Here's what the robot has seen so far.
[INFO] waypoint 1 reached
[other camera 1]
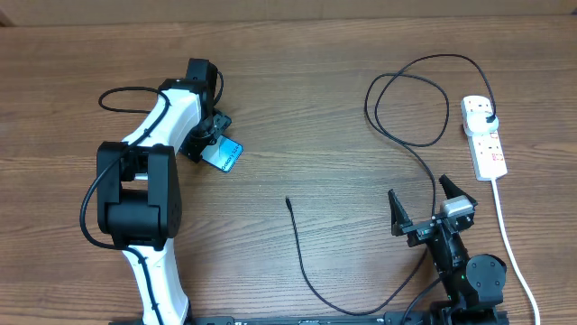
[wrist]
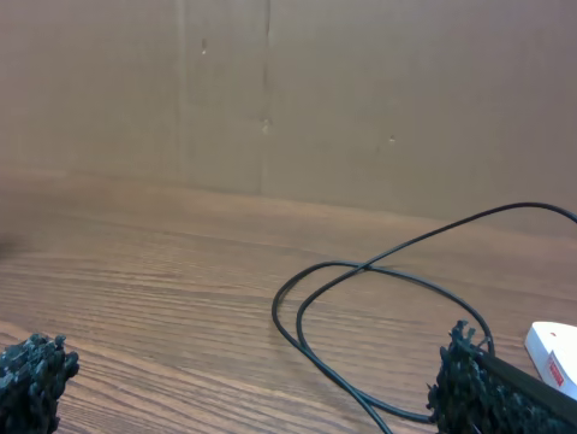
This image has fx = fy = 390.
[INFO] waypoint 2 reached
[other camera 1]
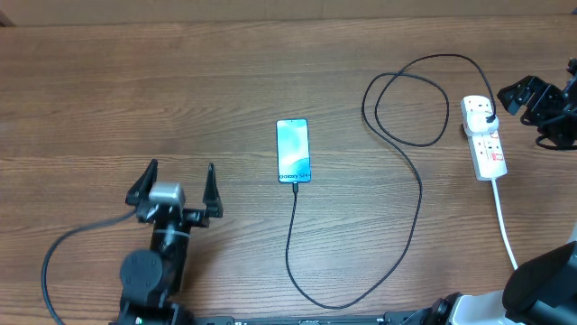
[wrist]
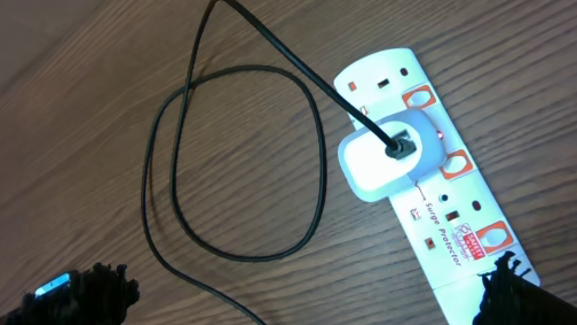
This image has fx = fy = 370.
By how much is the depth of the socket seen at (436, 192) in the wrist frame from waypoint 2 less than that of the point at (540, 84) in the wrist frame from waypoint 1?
26.4 centimeters
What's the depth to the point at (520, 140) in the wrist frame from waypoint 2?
25.8 centimeters
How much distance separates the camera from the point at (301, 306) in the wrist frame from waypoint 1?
40.1 centimeters
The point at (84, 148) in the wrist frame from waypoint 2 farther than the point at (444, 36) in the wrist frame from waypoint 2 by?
18.2 centimeters
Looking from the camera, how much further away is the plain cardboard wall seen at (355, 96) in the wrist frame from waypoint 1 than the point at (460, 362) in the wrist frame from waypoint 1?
48.1 centimeters
